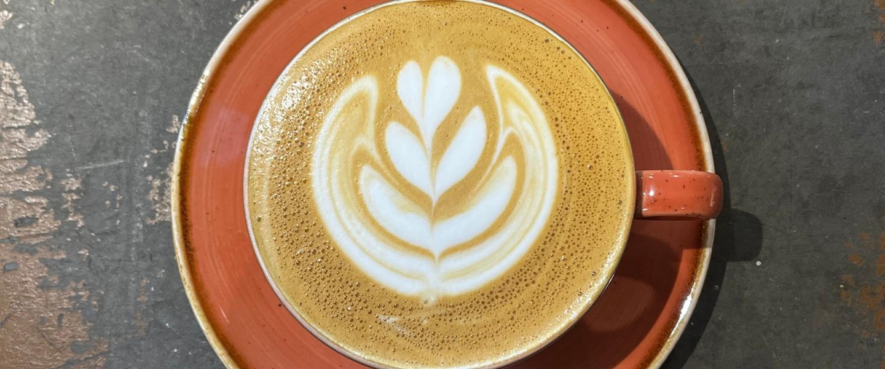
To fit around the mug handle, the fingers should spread 0.012 m.
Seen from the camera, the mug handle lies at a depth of 0.156 m.
